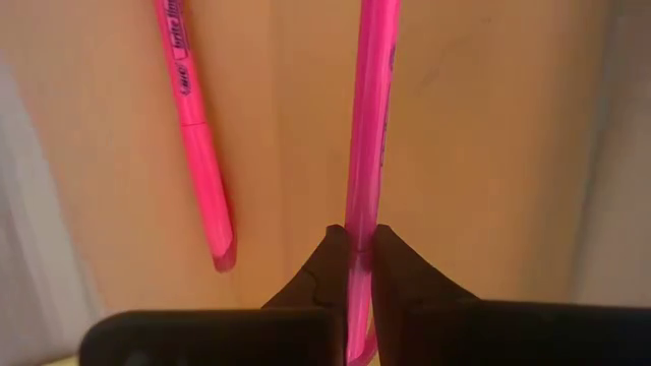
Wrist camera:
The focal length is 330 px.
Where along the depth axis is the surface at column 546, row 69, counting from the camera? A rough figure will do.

15 cm

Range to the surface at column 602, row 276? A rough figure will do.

19 cm

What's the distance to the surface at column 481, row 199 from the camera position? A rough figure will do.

17 cm

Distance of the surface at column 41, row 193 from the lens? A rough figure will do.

14 cm

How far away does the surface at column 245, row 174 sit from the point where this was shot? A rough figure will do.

15 cm

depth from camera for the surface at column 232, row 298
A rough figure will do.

17 cm

